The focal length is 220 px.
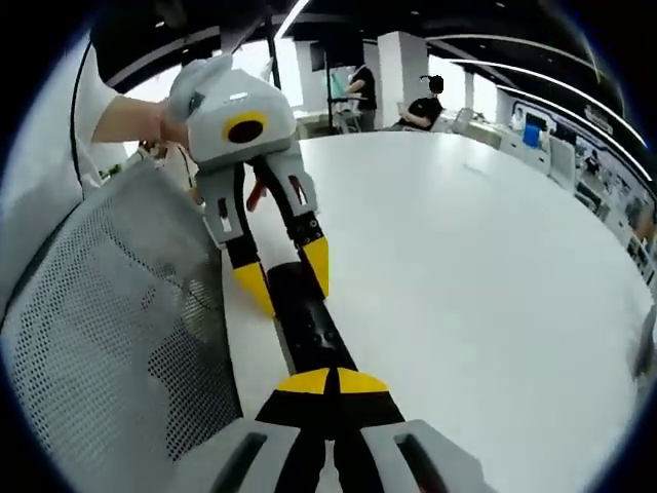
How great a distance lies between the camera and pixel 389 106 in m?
2.937

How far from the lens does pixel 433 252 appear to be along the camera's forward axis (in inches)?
8.45

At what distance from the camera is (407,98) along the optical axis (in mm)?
2618

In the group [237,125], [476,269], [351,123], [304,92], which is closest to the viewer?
[237,125]

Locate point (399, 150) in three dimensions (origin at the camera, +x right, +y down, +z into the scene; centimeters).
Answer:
(19.3, -31.5, 51.5)

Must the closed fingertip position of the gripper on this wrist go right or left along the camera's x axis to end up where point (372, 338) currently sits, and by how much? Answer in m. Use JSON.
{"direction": "right", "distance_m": 0.020}

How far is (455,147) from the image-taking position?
59.4 centimetres

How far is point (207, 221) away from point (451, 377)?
0.212 metres

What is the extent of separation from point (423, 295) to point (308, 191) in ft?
0.426

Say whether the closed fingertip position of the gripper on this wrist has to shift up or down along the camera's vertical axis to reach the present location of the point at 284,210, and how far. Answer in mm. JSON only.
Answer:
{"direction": "up", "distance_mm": 100}

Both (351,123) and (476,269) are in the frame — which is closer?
(476,269)

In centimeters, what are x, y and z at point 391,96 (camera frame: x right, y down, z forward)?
(106.0, -288.9, 275.7)

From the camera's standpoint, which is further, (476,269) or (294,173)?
(476,269)

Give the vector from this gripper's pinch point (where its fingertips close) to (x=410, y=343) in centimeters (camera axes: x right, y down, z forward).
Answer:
(4.8, 0.3, 1.8)

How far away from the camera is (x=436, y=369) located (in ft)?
0.420

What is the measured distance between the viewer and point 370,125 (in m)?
2.095

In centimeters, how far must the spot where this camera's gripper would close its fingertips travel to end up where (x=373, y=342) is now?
3.1

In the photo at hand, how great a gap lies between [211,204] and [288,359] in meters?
0.129

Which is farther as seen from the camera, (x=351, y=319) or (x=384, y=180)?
(x=384, y=180)

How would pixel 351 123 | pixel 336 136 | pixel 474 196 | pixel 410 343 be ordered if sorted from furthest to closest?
pixel 351 123 > pixel 336 136 > pixel 474 196 > pixel 410 343

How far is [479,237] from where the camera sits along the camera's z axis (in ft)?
0.743

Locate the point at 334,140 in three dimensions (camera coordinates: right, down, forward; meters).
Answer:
(0.015, -0.421, 0.644)

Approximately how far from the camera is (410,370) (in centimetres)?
13.1

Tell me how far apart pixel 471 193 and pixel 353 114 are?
6.656 feet

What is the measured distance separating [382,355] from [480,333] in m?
0.088

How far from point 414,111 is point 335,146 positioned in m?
1.738

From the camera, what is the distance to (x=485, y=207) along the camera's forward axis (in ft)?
0.920
